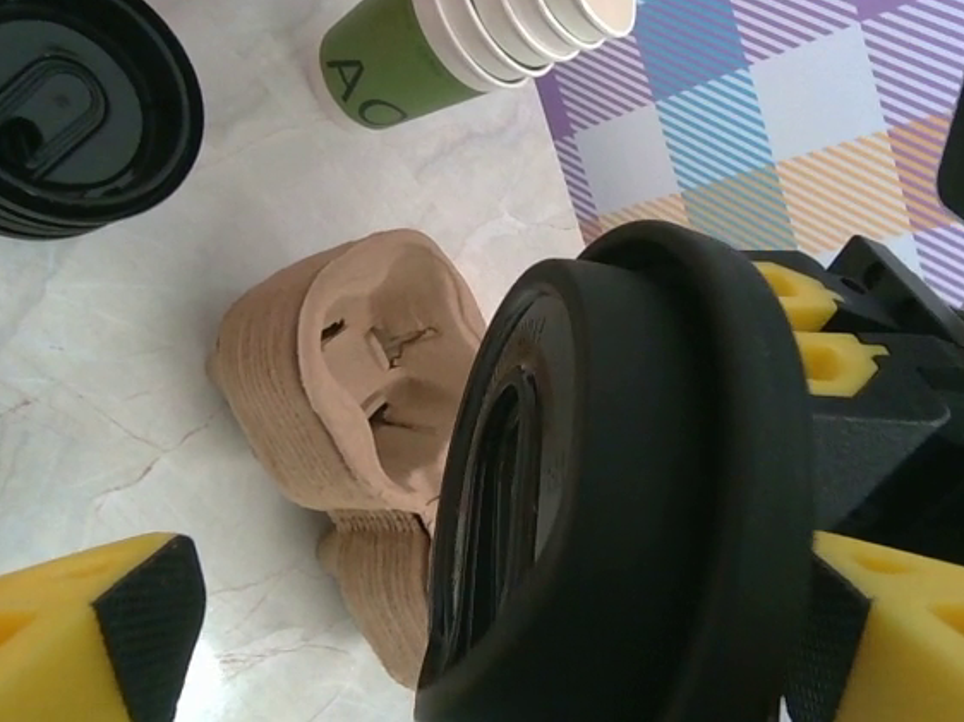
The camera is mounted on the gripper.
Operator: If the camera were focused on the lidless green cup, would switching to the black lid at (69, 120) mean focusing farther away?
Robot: No
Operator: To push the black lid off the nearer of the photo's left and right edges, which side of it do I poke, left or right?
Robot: Right
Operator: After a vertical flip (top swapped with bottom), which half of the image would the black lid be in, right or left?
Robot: Left
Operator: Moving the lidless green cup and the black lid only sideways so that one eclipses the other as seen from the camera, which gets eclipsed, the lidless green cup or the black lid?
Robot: The lidless green cup
